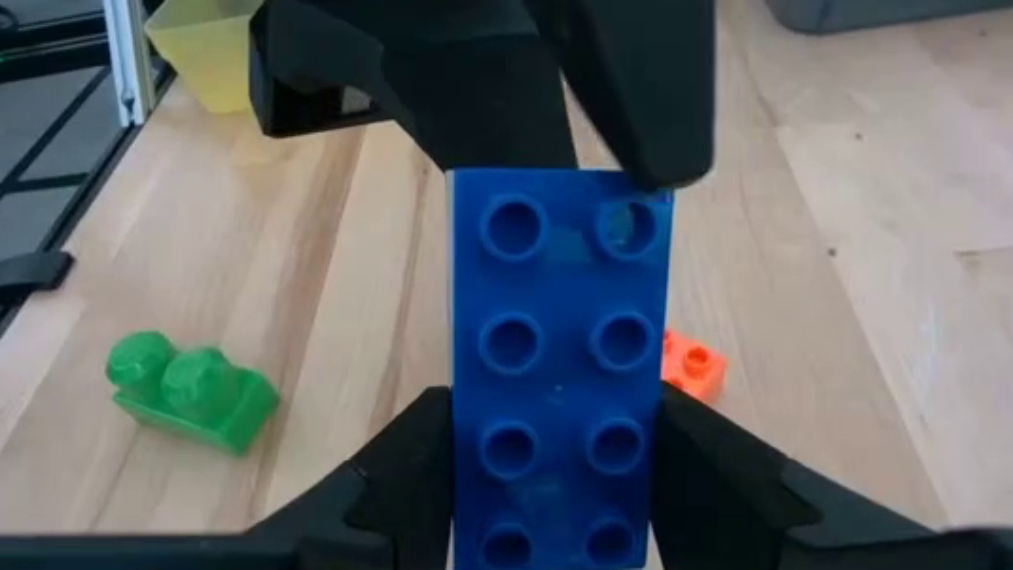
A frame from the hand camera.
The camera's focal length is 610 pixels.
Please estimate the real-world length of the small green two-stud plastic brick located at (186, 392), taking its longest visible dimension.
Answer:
about 6.5 cm
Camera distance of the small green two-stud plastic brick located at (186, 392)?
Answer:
about 23.0 cm
